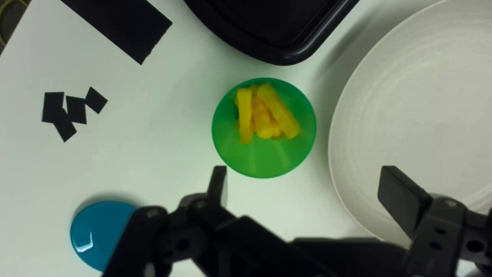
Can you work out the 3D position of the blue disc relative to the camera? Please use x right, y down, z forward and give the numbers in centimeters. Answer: (-16.4, 9.2, 31.4)
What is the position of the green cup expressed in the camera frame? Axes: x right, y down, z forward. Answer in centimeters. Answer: (1.4, 1.7, 24.3)
